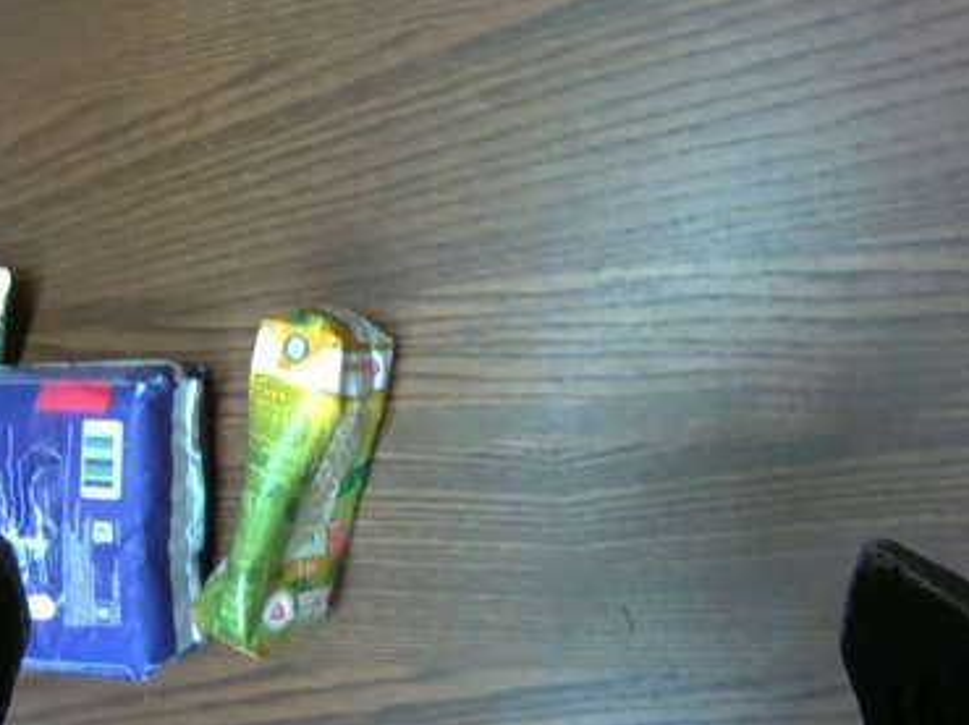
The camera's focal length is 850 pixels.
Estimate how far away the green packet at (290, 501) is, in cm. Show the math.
Actual size ~ 14.4 cm
Edges: (256, 655), (334, 310)
Apparent size = sqrt((334 - 256)**2 + (655 - 310)**2) = 354 px
Distance from the camera = focal length * actual size / apparent size = 850 * 14.4 / 354 = 34.6 cm
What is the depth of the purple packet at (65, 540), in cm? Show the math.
Actual size ~ 13.2 cm
Edges: (65, 367), (65, 671)
Apparent size = 671 - 367 = 304 px
Distance from the camera = focal length * actual size / apparent size = 850 * 13.2 / 304 = 36.9 cm
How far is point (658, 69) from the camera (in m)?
0.36
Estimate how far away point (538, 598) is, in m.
0.36
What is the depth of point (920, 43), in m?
0.33
